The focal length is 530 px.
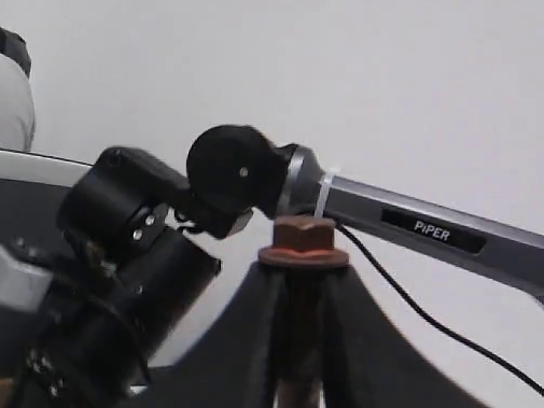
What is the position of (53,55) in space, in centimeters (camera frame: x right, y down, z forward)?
(-54.8, -37.5, 134.5)

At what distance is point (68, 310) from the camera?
0.340 m

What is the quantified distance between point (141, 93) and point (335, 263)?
1128 mm

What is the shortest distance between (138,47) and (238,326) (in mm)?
1183

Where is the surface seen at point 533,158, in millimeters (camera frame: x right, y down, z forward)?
(364, -63, 727)

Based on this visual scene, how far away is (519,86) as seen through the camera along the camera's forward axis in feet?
2.408

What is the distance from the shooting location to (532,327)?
0.731 m

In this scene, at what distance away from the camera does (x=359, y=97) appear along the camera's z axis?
0.884m

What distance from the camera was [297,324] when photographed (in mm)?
113

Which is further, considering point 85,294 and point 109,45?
point 109,45

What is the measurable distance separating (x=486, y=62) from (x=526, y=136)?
123 millimetres

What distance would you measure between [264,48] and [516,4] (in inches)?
17.62

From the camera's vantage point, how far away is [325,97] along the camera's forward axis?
3.018 ft

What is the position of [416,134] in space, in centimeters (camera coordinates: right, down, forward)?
(22.9, -11.1, 82.9)

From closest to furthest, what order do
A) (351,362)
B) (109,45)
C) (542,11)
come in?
(351,362) → (542,11) → (109,45)

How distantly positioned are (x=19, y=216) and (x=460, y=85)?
63.2 centimetres

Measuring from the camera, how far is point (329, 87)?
916 mm

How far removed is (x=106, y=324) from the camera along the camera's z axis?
0.337 meters

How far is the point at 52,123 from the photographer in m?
1.329

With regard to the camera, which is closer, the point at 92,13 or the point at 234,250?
the point at 234,250

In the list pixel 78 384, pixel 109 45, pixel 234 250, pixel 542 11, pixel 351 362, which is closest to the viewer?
pixel 351 362

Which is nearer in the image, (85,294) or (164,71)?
(85,294)

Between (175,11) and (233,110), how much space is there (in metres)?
0.275
